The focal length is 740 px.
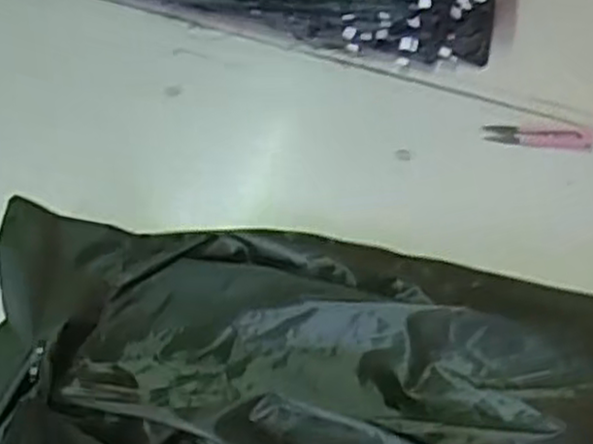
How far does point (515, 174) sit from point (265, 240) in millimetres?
257

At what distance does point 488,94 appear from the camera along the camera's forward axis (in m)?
0.73

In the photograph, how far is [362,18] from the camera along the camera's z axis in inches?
29.27

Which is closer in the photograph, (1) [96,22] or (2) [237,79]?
(2) [237,79]

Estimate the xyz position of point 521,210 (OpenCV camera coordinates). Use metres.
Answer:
(0.204, -0.010, 0.668)

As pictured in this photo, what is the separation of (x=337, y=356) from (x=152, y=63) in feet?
1.45

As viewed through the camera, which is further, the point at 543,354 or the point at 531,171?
the point at 531,171

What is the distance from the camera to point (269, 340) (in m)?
0.50

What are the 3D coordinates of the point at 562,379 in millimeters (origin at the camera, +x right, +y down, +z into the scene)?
(165, 98, 455)

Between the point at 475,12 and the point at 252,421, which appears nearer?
the point at 252,421

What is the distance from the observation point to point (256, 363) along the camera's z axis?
19.86 inches

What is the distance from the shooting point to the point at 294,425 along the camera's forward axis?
0.43 m

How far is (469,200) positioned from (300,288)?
21.0 centimetres

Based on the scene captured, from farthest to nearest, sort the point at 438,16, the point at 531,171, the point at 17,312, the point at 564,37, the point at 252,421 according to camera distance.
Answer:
the point at 564,37 → the point at 438,16 → the point at 531,171 → the point at 17,312 → the point at 252,421

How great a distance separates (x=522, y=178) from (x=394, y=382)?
28.5cm

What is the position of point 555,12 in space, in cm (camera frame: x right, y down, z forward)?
(30.9, -25.1, 88.5)

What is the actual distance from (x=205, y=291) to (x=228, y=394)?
78mm

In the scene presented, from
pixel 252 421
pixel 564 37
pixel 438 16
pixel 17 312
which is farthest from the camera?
pixel 564 37

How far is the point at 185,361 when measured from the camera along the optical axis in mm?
511

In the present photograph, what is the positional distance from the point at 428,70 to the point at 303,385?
1.257ft

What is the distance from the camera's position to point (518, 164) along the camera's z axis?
68.1 centimetres

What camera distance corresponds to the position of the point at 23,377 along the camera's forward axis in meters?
0.47

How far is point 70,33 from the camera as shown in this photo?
2.762 ft
